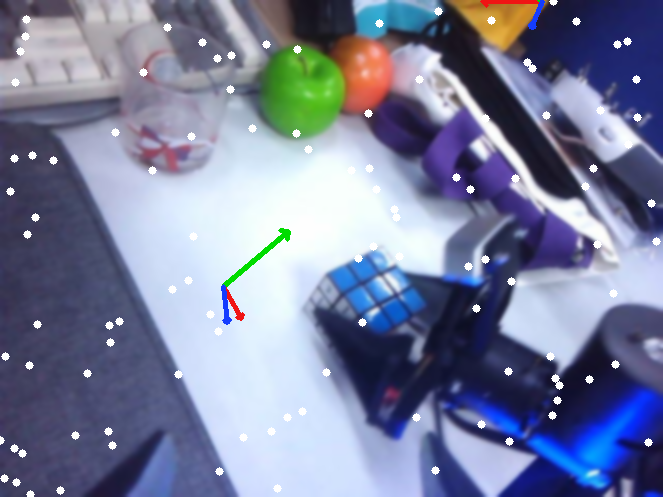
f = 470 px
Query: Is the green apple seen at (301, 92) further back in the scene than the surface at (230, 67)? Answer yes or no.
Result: Yes
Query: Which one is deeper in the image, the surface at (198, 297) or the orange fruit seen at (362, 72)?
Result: The orange fruit seen at (362, 72)
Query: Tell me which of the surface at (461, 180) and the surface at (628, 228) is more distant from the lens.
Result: The surface at (628, 228)
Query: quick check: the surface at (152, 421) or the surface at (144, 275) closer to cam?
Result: The surface at (152, 421)
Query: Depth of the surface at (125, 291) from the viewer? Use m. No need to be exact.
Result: 0.30 metres
